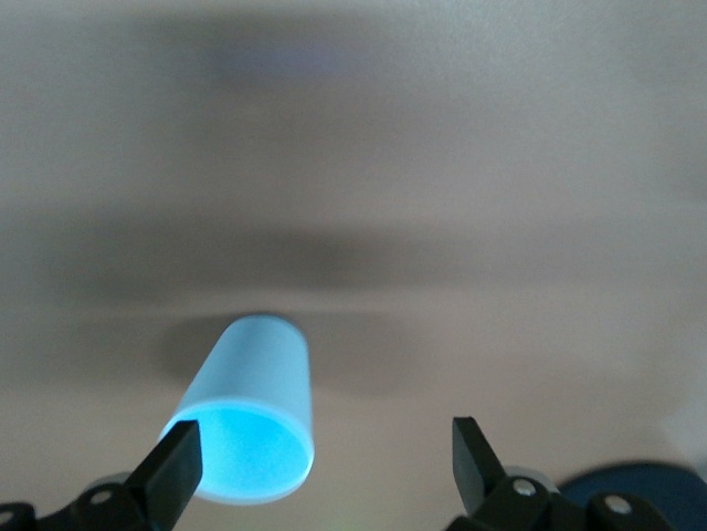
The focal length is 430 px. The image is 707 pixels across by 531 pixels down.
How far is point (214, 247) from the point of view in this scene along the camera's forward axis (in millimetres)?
248

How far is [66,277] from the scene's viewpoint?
0.845 ft

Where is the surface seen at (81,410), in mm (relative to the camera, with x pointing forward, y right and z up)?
(318, -207, -108)

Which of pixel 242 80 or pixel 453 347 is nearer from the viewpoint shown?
pixel 242 80

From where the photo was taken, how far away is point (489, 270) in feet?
0.846

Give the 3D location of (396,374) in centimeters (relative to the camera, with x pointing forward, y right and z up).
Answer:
(30.1, 2.8, -7.5)

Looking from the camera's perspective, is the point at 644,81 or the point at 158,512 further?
the point at 644,81

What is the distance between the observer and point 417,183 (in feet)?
0.753

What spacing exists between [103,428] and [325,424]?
0.564 ft

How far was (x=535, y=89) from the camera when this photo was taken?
0.676ft

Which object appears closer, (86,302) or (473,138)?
(473,138)

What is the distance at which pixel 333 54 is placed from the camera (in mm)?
197

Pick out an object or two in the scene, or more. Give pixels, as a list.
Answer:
- cup (251,408)

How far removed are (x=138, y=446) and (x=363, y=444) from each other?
0.590ft

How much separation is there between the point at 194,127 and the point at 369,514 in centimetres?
35.9

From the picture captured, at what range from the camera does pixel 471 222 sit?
0.793 feet

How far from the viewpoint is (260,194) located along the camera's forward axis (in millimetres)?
232

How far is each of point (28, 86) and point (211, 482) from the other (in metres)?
0.220
